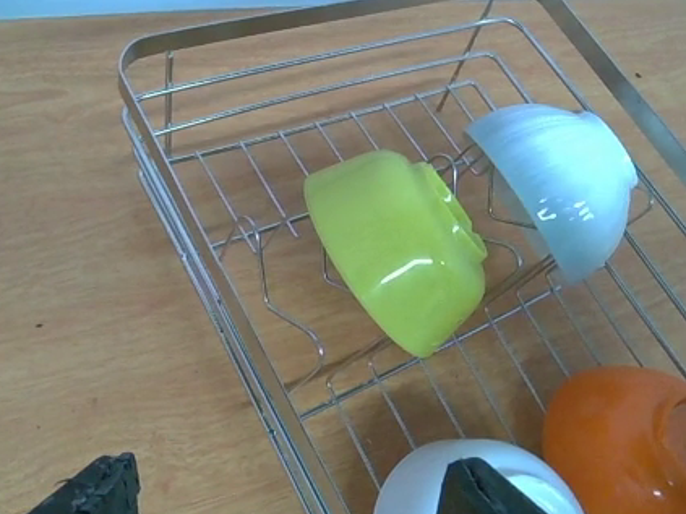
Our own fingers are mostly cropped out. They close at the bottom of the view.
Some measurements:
Prompt: Is the gripper going to be short of the white bowl near (570,171) even after moving 10 cm in the direction it points? Reply YES or NO.
Response: YES

Prompt: how far do I still have to push forward to be even with the yellow-green bowl near (404,247)
I need it in cm. Tell me briefly.
Response: The yellow-green bowl near (404,247): 19.2 cm.

Prompt: The white bowl near (570,171), relative to the gripper: left side or right side? Tell me briefly.
Response: Going by the photo, right.

Prompt: left or right to line up w/ the yellow-green bowl near (404,247)? Tell me briefly.
Response: Going by the photo, right.

